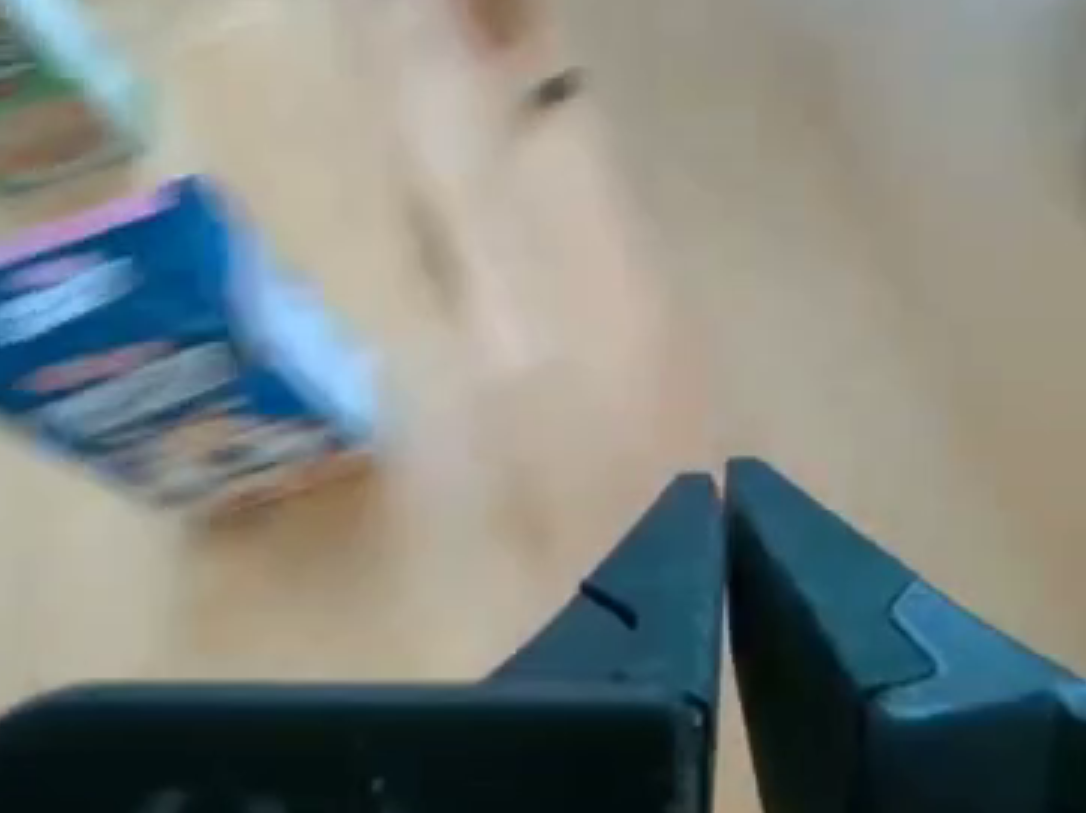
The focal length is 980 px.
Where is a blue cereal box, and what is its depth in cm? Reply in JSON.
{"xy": [148, 346], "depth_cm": 25.1}
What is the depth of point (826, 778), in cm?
6.6
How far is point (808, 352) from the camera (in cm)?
34.1
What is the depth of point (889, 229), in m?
0.36
